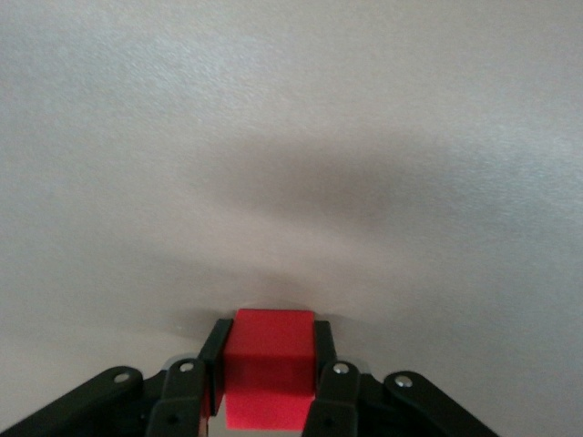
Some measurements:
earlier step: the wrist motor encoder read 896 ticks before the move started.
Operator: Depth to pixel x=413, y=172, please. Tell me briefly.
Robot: The camera is 142 mm from pixel x=413, y=172.
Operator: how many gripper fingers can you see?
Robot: there are two gripper fingers in view.
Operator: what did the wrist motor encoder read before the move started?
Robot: it read 896 ticks.
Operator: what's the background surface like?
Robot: a plain, pale greyish surface
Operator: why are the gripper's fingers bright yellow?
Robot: they aren't yellow, the gripper's fingers are black.
